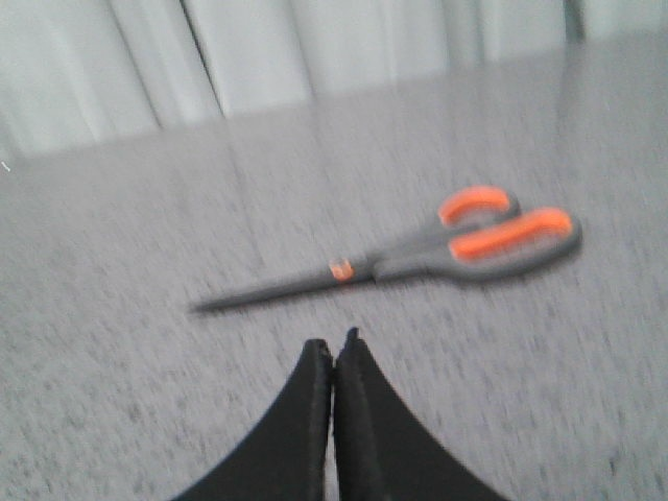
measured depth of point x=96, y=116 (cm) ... 55.3
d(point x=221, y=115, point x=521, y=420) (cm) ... 47.2
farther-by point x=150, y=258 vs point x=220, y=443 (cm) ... 13.4
